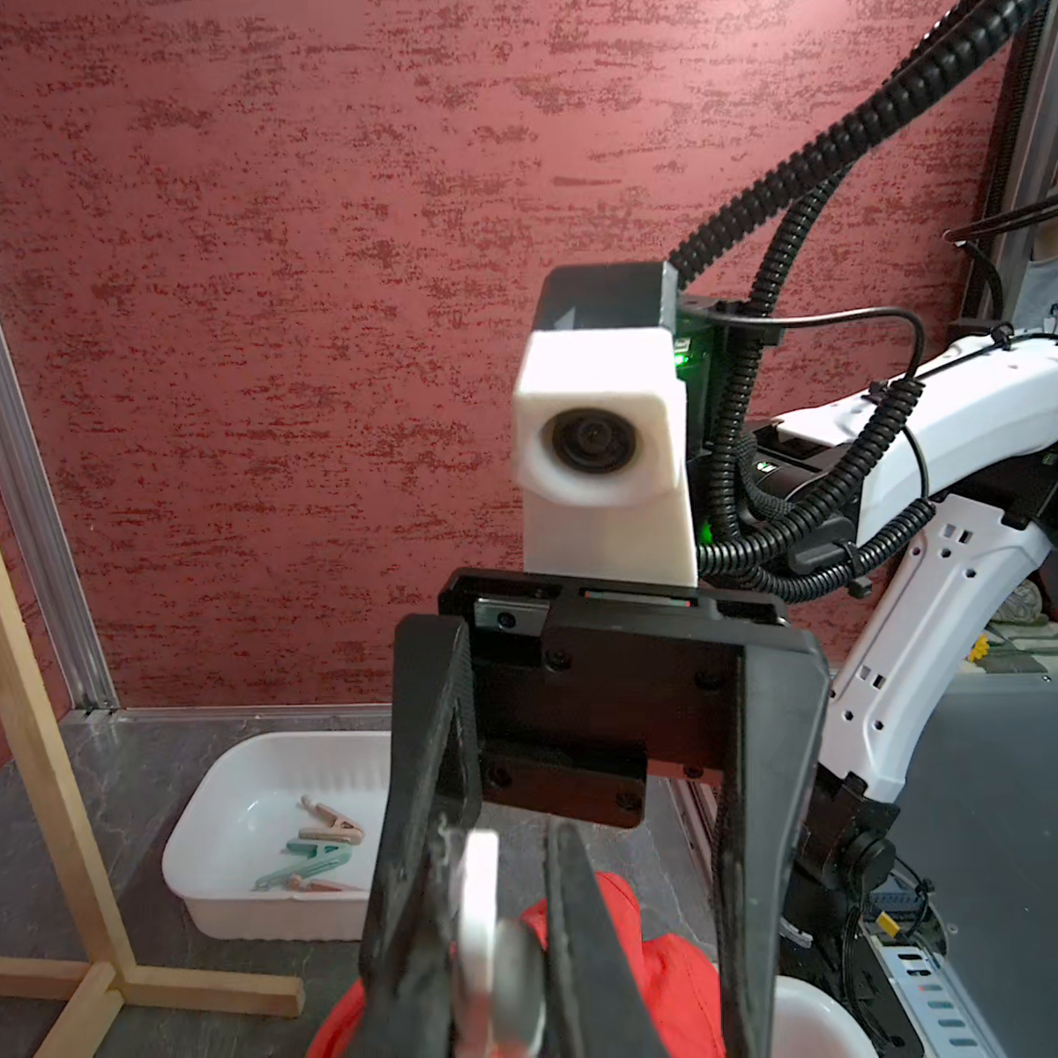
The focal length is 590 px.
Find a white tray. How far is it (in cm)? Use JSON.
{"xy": [243, 817], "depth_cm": 56.3}
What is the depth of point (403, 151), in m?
0.56
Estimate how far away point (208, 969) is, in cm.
45.1
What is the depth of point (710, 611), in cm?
16.4
